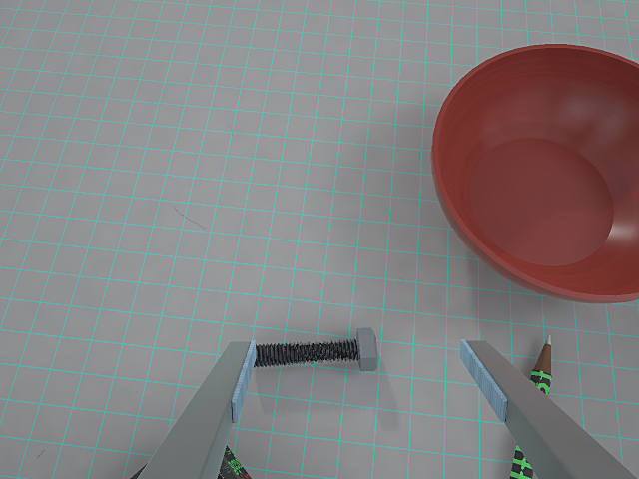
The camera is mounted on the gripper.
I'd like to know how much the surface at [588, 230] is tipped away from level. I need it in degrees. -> 0
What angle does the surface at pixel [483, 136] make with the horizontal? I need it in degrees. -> 43
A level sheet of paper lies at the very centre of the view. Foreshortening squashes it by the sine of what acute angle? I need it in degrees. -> 69
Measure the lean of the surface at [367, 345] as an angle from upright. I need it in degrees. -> 90
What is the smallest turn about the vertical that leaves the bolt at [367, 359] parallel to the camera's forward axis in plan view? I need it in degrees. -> 88
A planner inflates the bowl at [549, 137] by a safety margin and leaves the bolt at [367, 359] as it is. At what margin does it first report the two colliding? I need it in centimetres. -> 5
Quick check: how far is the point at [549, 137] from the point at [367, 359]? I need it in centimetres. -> 14
